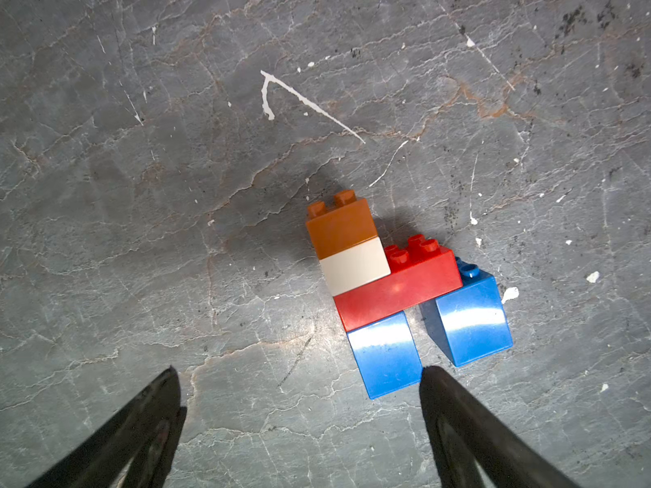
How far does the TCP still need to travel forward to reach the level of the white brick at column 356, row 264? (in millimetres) Still 52 millimetres.
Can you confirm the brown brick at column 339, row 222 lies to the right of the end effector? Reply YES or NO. YES
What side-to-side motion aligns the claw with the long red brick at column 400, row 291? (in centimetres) Just about 4.8 centimetres to the right.
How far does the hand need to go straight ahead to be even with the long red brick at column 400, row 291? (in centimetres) Around 4.8 centimetres forward.
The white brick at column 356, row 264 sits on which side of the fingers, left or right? Confirmed: right.
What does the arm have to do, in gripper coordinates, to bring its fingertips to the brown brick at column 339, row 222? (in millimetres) Move 17 millimetres to the right, 34 millimetres up and 58 millimetres forward.
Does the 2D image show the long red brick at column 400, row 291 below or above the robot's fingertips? In the 2D image, the long red brick at column 400, row 291 is above the robot's fingertips.
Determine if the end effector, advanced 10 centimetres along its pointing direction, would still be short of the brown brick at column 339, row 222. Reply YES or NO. NO
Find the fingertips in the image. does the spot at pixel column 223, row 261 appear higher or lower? In the image, the spot at pixel column 223, row 261 appears higher than the fingertips.
